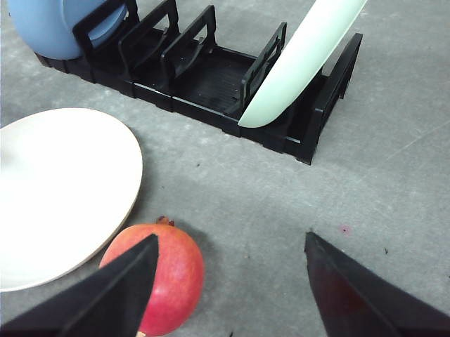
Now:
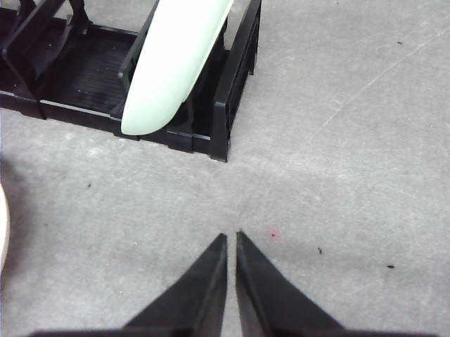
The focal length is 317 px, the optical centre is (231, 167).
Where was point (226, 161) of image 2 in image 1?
[309, 164]
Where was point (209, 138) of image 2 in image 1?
[299, 142]
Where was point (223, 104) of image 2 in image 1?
[321, 110]
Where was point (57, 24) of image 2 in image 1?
[192, 44]
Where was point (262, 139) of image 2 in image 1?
[344, 151]
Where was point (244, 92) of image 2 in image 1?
[332, 111]
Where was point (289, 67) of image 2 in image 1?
[376, 96]
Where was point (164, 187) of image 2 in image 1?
[256, 176]
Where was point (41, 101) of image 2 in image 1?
[173, 97]
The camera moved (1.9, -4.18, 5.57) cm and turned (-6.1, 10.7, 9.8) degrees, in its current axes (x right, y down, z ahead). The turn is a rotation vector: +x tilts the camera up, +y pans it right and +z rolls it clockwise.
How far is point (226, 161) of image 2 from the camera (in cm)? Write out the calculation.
In image 1: (309, 164)
Lens distortion: small
Without the rotation = (309, 164) rotated by (6.1, -10.7, -9.8) degrees = (244, 123)
Parallax in y = 123 - 161 = -38 px
Pixels from centre = 123 - 167 = -44 px
Depth = (focal length · move down - pixels from centre · move ahead) / parallax = (317 · (-4.18) - (-44) · 5.57) / (-38) = (-1325.06 - (-245.08)) / (-38) = -1079.98 / (-38) = 28.4 cm
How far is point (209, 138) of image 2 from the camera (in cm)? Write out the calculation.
In image 1: (299, 142)
Lens distortion: small
Without the rotation = (299, 142) rotated by (6.1, -10.7, -9.8) degrees = (232, 102)
Parallax in y = 102 - 138 = -36 px
Pixels from centre = 102 - 167 = -65 px
Depth = (focal length · move down - pixels from centre · move ahead) / parallax = (317 · (-4.18) - (-65) · 5.57) / (-36) = (-1325.06 - (-362.05)) / (-36) = -963.01 / (-36) = 26.8 cm
